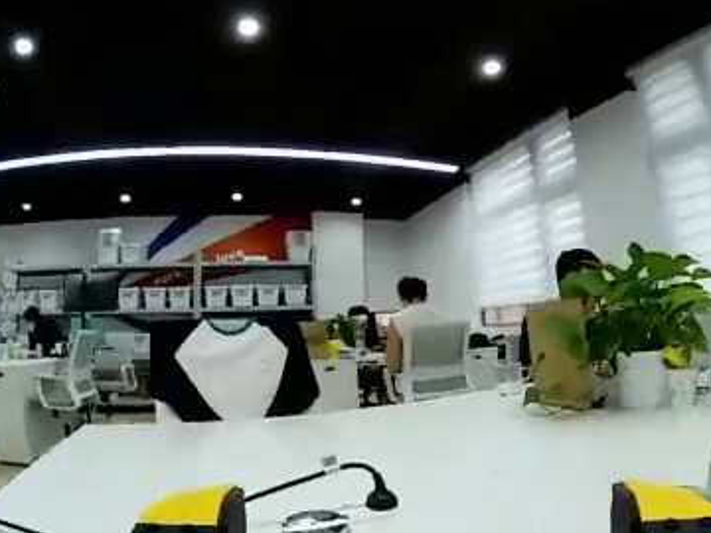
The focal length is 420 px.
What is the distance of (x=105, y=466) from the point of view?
52.9cm

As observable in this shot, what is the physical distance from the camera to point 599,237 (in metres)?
2.612

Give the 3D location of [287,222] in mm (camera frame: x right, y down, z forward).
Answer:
(-903, -586, 5411)

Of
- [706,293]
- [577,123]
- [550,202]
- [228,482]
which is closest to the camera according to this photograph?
[228,482]

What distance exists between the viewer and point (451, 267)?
15.558 ft

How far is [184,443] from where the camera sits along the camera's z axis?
27.69 inches

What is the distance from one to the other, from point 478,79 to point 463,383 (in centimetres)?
233.9

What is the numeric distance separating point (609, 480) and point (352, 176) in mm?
4856

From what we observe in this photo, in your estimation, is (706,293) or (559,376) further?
(559,376)

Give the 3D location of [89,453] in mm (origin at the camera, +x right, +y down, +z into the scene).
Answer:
(-504, 313, 588)

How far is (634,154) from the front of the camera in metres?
2.274

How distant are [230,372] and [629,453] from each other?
928 mm

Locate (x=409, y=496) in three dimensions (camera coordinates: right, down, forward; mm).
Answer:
(56, 273, 438)

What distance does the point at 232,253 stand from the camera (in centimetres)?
514.6

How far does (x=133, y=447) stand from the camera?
652 mm

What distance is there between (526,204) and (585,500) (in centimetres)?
347.3

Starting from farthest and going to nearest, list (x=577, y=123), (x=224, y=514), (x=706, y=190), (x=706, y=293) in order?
(x=577, y=123) → (x=706, y=190) → (x=706, y=293) → (x=224, y=514)

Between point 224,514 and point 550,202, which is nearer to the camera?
point 224,514

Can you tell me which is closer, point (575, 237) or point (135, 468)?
point (135, 468)

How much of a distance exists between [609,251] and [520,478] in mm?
2627

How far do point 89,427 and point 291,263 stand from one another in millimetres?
4303

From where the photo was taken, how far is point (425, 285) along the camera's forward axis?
292.5 cm

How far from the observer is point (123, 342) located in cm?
391.6
